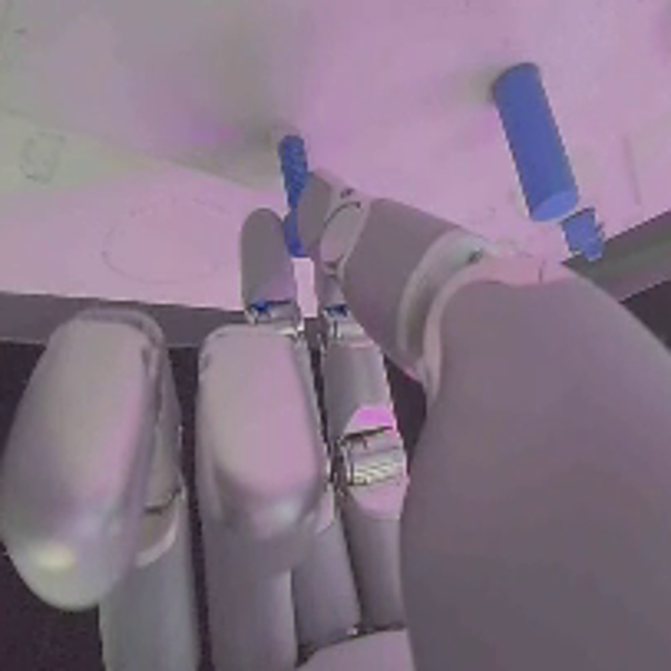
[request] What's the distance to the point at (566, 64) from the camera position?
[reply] 13.3 cm
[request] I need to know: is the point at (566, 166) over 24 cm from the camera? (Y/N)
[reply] N
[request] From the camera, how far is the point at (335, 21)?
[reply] 10.8 cm
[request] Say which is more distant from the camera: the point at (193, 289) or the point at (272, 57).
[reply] the point at (193, 289)
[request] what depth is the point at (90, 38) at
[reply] 9.1 cm
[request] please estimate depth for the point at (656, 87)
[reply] 14.5 cm
